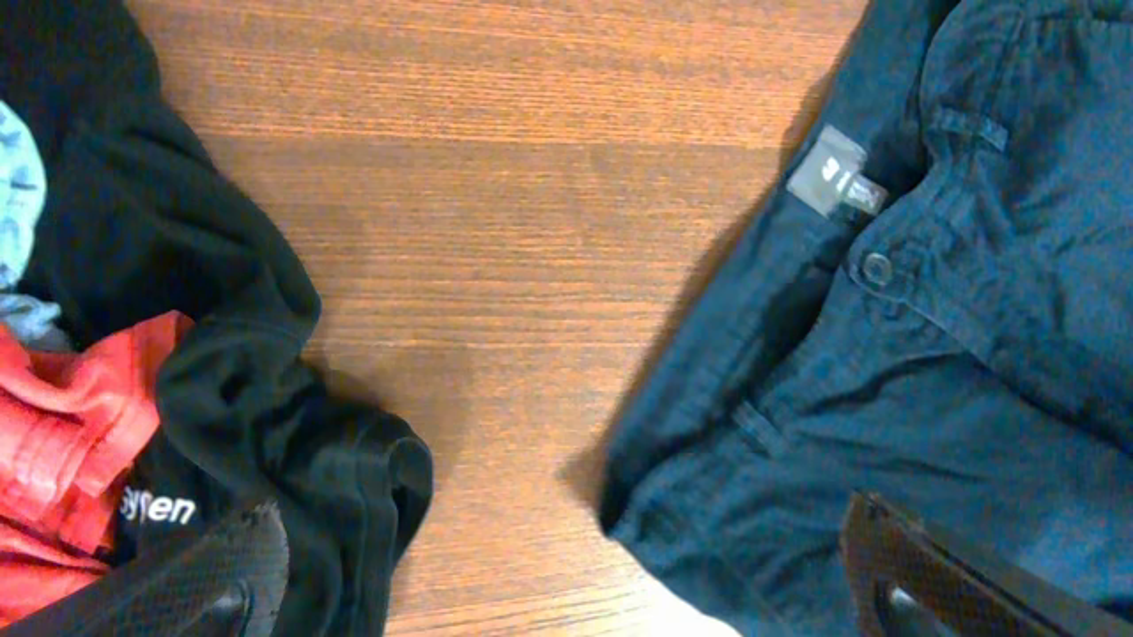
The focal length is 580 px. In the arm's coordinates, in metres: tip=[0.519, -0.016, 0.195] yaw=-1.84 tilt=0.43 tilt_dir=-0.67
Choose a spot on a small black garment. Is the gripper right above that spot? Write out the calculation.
Small black garment: at (160, 245)
Going straight down, the gripper lands at: (498, 360)
Error right in the picture ≈ -0.146 m
Error up in the picture ≈ 0.054 m
Picture right, in the arm's axes = (cos(yaw), sin(yaw)) = (cos(-1.84), sin(-1.84)) = (-0.266, -0.964)
Picture up, in the arm's axes = (-sin(yaw), cos(yaw)) = (0.964, -0.266)
Move = error right × picture right + error up × picture up = -0.146 × (-0.266, -0.964) + 0.054 × (0.964, -0.266) = (0.091, 0.126) m
Target = tip + move = (0.519, -0.016) + (0.091, 0.126) = (0.610, 0.110) m
Distance to move = √(0.091² + 0.126²) = 0.155 m
Lined up (within 0.02 m)? 0.155 ≥ 0.02, so no
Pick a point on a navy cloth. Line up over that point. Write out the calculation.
Navy cloth: at (894, 363)
Going straight down, the gripper lands at: (498, 360)
Error right in the picture ≈ 0.221 m
Error up in the picture ≈ -0.003 m
Picture right, in the arm's axes = (cos(yaw), sin(yaw)) = (cos(-1.84), sin(-1.84)) = (-0.266, -0.964)
Picture up, in the arm's axes = (-sin(yaw), cos(yaw)) = (0.964, -0.266)
Move = error right × picture right + error up × picture up = 0.221 × (-0.266, -0.964) + (-0.003) × (0.964, -0.266) = (-0.062, -0.212) m
Target = tip + move = (0.519, -0.016) + (-0.062, -0.212) = (0.457, -0.228) m
Distance to move = √((-0.062)² + (-0.212)²) = 0.221 m
Already lined up (within 0.02 m)? 0.221 ≥ 0.02, so no
